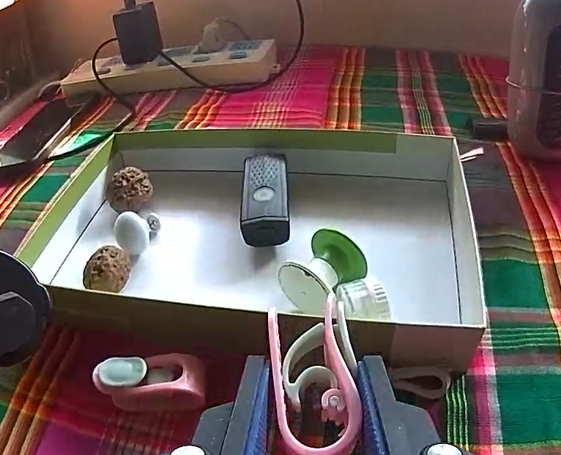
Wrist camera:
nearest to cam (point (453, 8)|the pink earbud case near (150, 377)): The pink earbud case near (150, 377).
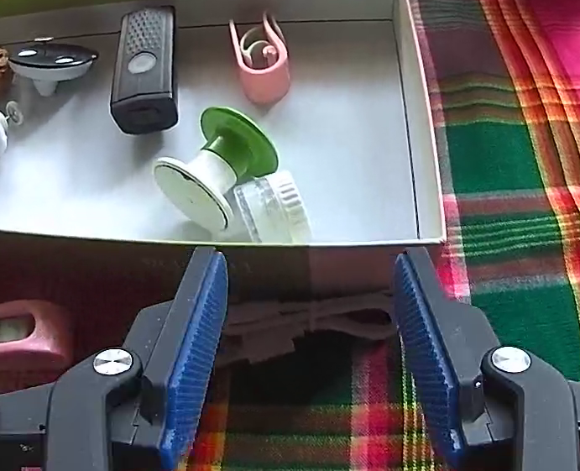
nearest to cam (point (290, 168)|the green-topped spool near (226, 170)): The green-topped spool near (226, 170).
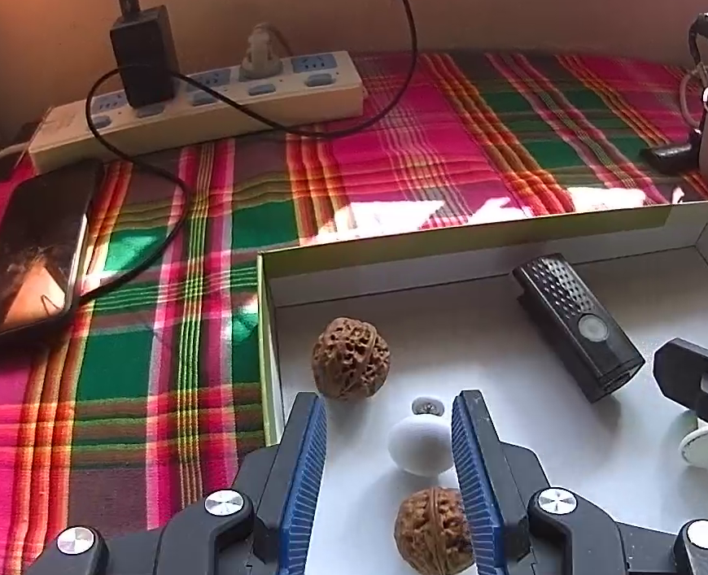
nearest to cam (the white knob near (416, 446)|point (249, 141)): The white knob near (416, 446).
